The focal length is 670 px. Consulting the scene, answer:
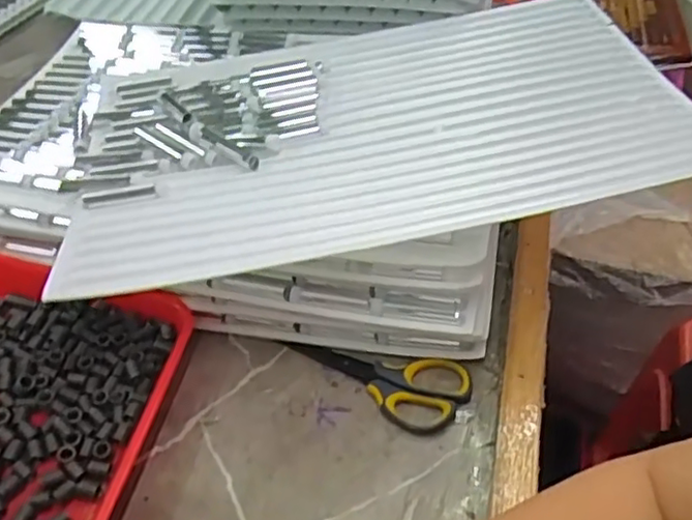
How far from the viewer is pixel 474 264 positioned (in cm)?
47.7

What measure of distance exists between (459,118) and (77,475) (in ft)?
1.318

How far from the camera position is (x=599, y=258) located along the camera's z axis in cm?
89.0

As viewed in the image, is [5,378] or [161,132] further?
[161,132]

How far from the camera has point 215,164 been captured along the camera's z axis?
0.556 m

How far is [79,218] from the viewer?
524 millimetres

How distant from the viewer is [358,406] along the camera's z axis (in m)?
0.513

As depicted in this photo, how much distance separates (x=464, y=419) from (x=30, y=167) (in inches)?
16.54

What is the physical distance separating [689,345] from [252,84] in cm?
57.3

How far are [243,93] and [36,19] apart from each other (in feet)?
1.861

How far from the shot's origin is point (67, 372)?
52.5 cm

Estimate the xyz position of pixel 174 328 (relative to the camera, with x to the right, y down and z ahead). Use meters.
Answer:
(-0.138, 0.055, 0.550)

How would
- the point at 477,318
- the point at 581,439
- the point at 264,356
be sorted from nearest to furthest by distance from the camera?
the point at 477,318, the point at 264,356, the point at 581,439

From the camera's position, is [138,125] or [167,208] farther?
[138,125]

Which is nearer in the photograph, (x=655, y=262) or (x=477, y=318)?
(x=477, y=318)

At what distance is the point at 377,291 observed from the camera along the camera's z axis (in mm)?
516

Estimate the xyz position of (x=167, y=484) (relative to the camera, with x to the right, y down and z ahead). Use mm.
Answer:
(-124, 155, 478)

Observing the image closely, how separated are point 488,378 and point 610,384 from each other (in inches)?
24.08

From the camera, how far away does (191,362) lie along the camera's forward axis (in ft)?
1.823

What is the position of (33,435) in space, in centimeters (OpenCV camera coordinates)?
(-21.9, 12.3, 48.6)

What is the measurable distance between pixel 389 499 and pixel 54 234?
1.100 feet

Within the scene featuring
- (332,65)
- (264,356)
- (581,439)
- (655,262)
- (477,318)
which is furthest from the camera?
(581,439)

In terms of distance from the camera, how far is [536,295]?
545 millimetres
